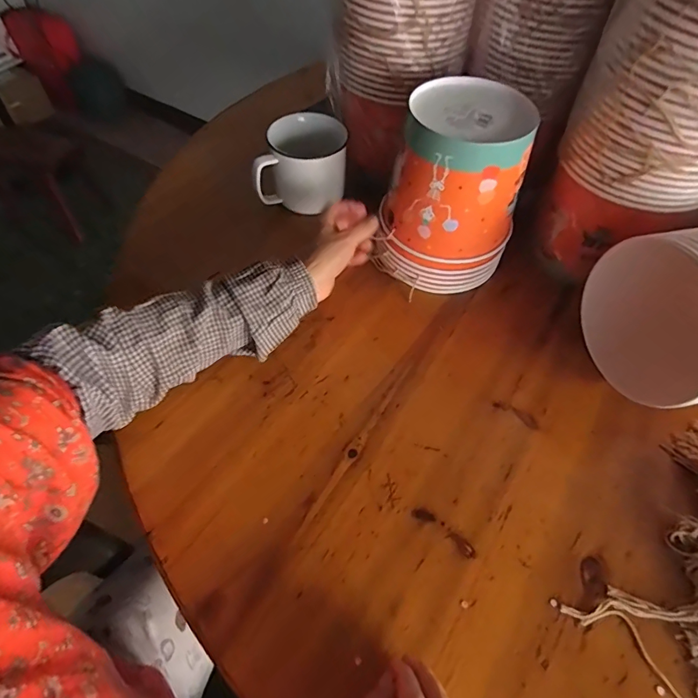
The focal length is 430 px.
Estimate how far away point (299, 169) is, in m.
0.554
